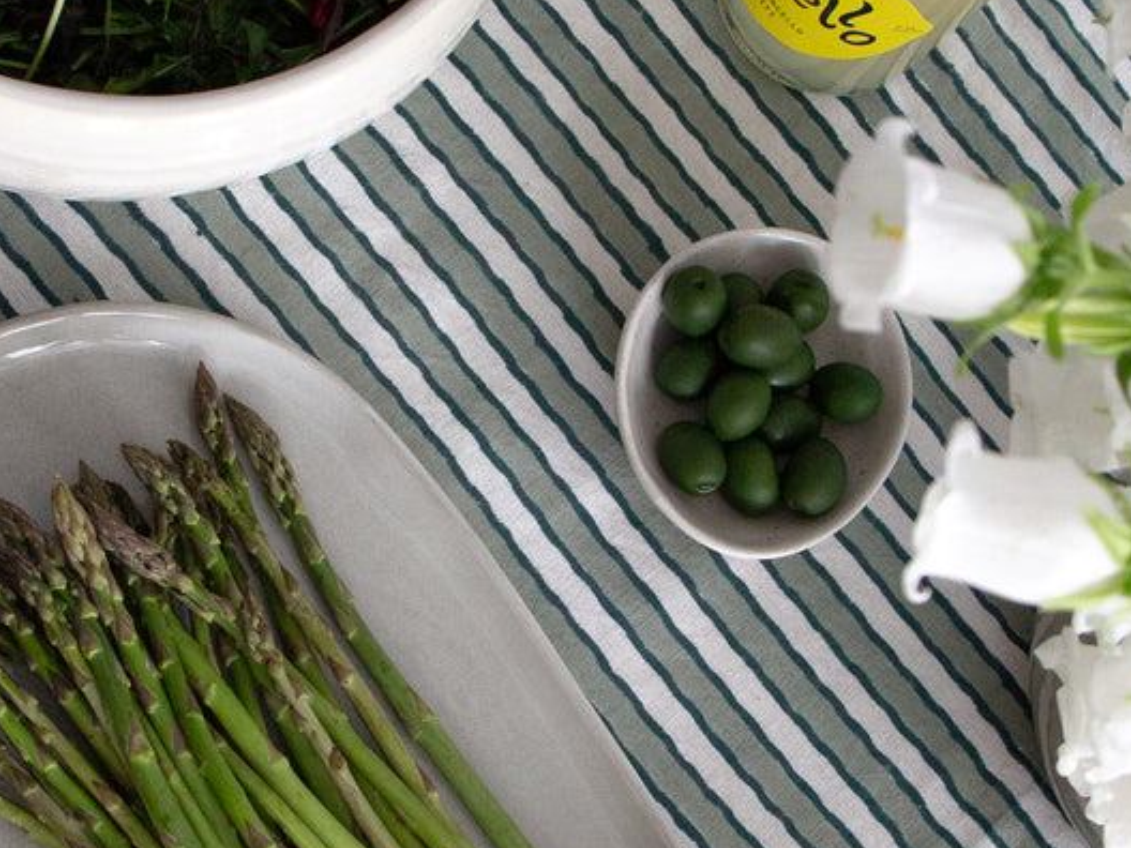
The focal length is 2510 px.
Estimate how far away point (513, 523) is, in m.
0.779
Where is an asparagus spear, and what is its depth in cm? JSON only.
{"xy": [450, 750], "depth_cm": 75.0}
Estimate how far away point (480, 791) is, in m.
0.751
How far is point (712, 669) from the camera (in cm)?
78.1
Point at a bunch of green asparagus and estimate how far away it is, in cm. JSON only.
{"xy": [273, 836], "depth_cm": 73.2}
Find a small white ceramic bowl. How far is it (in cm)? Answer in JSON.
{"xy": [825, 343], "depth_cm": 76.5}
